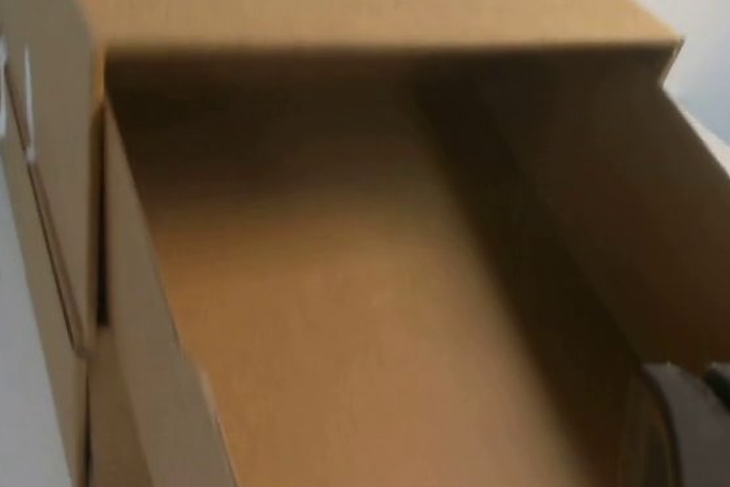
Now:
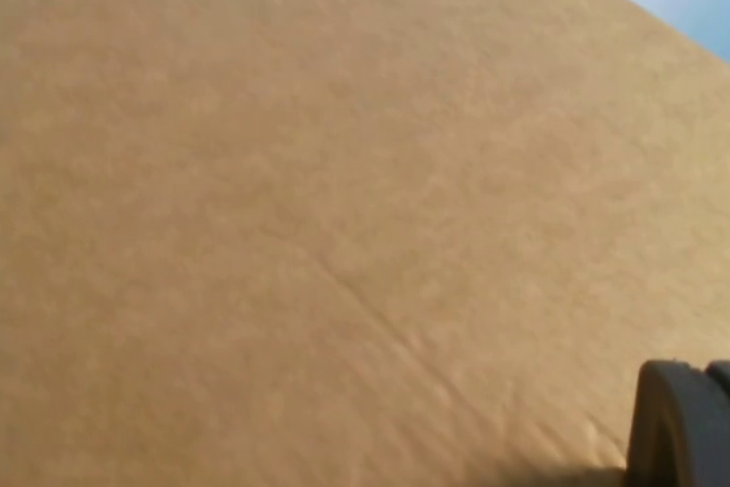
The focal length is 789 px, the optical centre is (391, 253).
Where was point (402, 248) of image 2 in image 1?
out of view
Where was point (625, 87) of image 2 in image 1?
out of view
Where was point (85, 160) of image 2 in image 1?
out of view
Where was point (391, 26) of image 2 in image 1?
out of view
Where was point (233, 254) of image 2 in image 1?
out of view
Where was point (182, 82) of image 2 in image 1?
out of view
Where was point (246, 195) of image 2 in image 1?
out of view
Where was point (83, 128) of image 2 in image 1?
out of view
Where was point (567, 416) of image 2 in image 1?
out of view
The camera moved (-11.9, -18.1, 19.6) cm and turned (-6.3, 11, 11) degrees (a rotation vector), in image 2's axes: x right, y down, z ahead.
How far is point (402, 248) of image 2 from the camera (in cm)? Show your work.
Match in image 1: out of view, so can't triangulate
Depth ≈ 14.8 cm
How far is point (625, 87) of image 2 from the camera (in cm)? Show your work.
Match in image 1: out of view, so can't triangulate
Depth ≈ 21.3 cm
